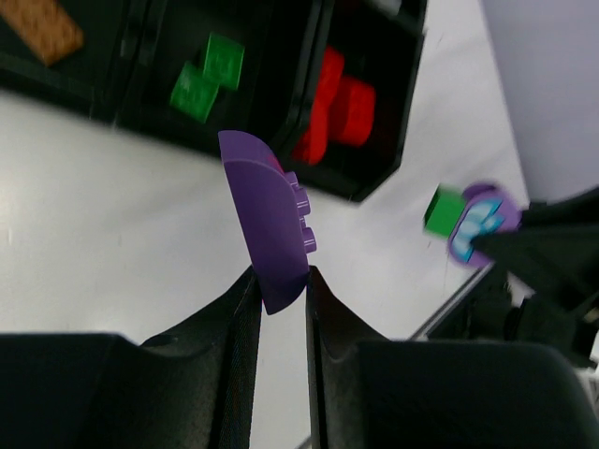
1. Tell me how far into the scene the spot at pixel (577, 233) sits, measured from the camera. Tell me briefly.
234 millimeters, roughly.
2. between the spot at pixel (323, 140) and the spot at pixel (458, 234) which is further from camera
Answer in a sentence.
The farther one is the spot at pixel (323, 140).
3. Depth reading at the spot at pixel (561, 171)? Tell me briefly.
Roughly 616 millimeters from the viewpoint.
